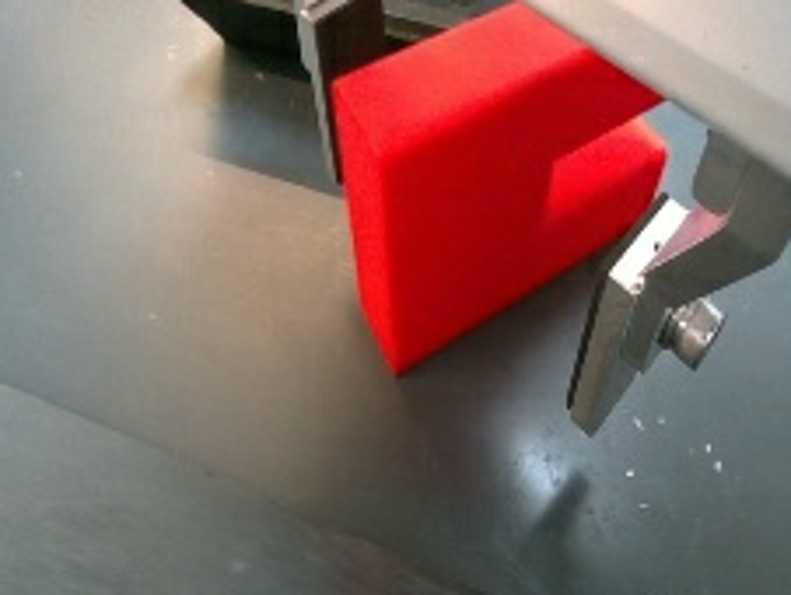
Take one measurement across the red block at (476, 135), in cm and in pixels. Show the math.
Physical span ≈ 6.8 cm
Endpoints: (430, 43), (547, 278)
Span in the image = √((547 − 430)² + (278 − 43)²) = 263 px
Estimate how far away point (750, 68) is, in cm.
6.0
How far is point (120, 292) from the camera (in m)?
0.18
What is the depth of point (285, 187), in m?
0.20
